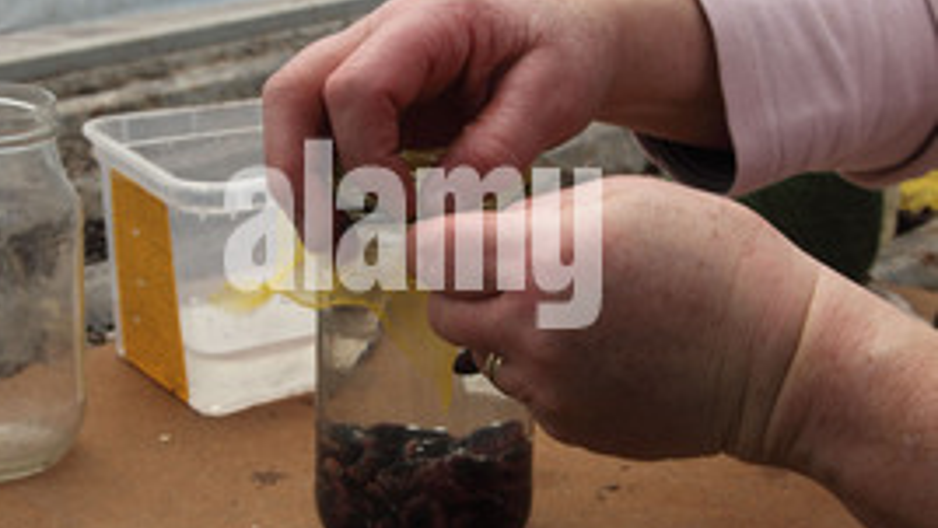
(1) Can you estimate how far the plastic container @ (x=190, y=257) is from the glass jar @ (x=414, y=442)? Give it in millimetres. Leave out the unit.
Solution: 172
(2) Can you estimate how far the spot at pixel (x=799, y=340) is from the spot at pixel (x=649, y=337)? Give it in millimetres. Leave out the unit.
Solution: 49
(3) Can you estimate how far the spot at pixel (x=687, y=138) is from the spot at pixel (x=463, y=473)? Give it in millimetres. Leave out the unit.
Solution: 168
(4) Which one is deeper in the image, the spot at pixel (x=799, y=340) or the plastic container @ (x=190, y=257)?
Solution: plastic container @ (x=190, y=257)
